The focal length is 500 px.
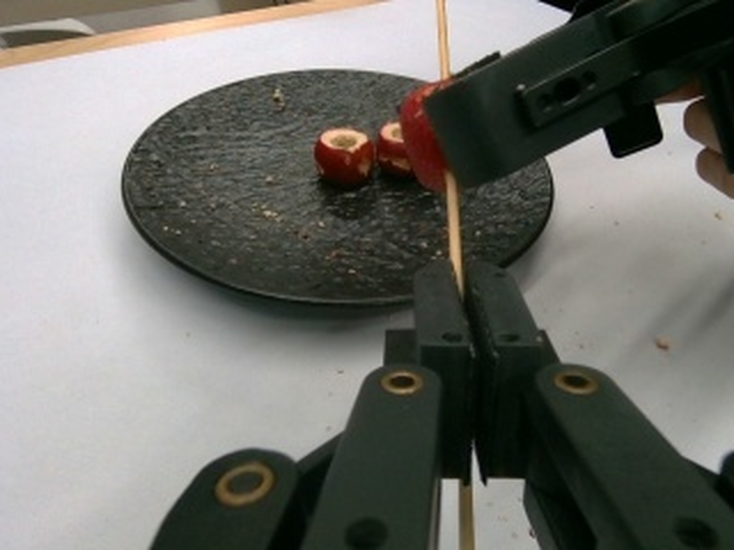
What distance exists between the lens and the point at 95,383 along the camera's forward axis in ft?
0.60

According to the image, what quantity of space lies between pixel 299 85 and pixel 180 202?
0.13m

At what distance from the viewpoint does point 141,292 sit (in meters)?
0.22

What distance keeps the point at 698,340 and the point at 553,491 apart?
179 mm

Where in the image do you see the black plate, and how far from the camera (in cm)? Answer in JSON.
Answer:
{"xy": [232, 218], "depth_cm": 23.3}

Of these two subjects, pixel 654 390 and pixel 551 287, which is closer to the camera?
pixel 654 390

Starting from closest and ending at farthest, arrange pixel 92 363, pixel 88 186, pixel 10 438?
pixel 10 438 → pixel 92 363 → pixel 88 186

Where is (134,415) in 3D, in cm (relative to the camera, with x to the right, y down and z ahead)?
(-7.8, 4.8, 17.5)

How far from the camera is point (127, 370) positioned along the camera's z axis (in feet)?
0.62

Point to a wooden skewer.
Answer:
[450,218]

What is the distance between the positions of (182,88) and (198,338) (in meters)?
0.23

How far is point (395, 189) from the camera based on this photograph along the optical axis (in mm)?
261

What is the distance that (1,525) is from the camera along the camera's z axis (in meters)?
0.15

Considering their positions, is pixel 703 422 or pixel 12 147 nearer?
pixel 703 422

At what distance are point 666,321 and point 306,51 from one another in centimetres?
33.4

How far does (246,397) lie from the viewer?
181 millimetres

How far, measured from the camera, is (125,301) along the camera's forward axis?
0.696 ft

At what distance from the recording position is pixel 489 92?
112mm

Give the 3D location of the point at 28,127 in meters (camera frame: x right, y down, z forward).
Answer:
(-0.197, -0.087, 0.307)
